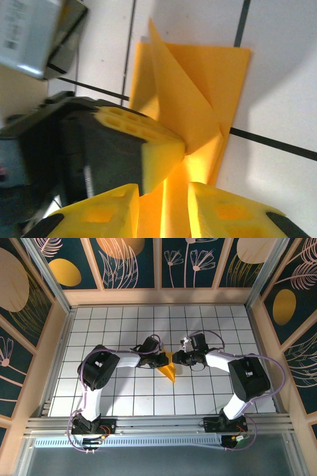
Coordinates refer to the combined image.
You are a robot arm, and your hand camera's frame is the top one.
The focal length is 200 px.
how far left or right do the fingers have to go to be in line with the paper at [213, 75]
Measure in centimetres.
Right: 3.2 centimetres

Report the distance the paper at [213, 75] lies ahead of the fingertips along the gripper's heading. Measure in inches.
2.1 inches

